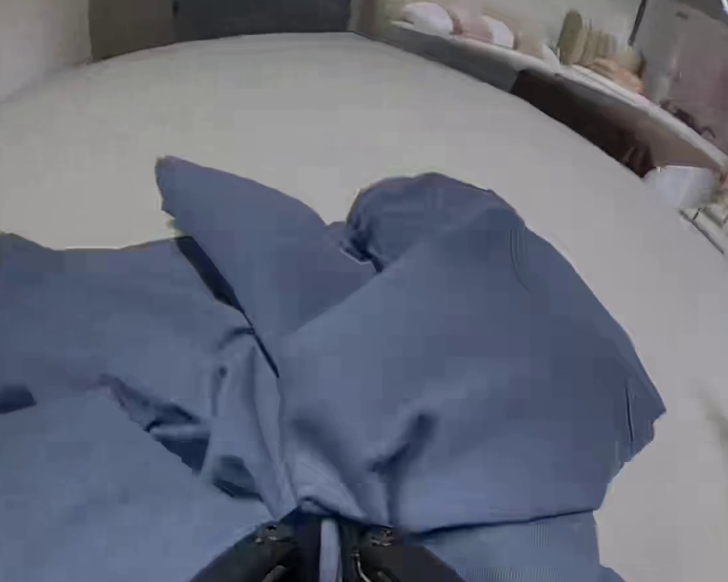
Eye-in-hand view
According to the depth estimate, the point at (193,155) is 0.267 meters from the camera.
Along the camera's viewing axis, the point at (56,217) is 0.199 meters out.
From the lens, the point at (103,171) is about 0.246 meters away.
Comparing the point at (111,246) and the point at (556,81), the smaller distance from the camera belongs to the point at (111,246).
